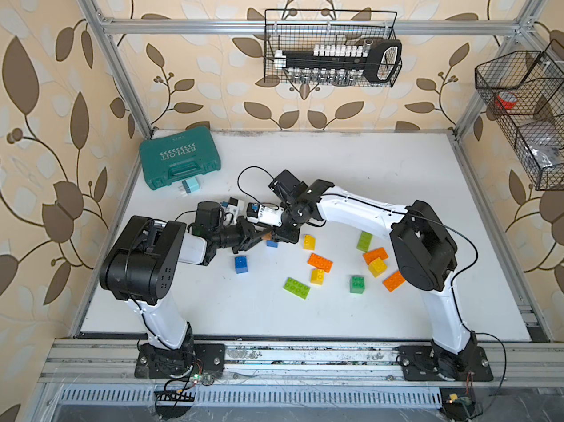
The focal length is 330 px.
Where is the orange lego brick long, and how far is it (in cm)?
(315, 260), 90.7 cm
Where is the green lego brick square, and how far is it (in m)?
(358, 282), 0.840 m
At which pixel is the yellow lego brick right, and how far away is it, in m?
(379, 267), 0.864 m
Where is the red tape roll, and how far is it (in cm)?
(505, 100), 88.7 cm
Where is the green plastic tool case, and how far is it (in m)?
(171, 159), 1.087 m
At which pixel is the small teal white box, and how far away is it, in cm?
(191, 185), 105.4 cm
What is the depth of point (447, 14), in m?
0.921
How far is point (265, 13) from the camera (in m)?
0.879
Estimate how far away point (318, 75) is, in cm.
89.6
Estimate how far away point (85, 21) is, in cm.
90.1
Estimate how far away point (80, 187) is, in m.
0.874
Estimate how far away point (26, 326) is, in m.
0.710
